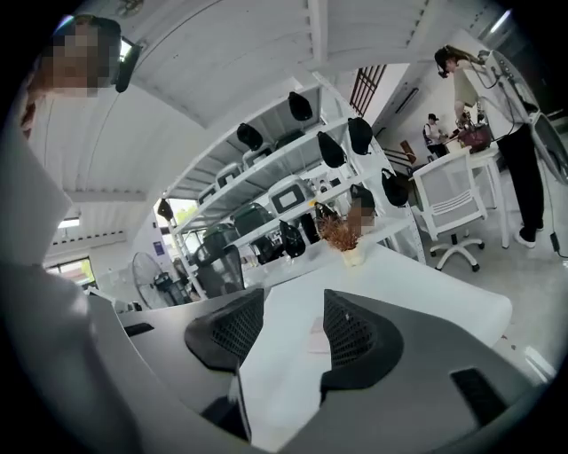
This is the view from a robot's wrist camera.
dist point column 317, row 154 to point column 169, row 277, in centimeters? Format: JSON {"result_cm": 201.4}
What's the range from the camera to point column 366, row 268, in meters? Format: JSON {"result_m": 0.482}
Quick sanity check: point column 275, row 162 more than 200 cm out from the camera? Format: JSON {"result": false}
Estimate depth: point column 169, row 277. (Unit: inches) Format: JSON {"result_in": 43.3}
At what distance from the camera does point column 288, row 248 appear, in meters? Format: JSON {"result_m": 0.877}
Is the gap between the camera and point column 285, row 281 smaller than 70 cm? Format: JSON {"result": false}
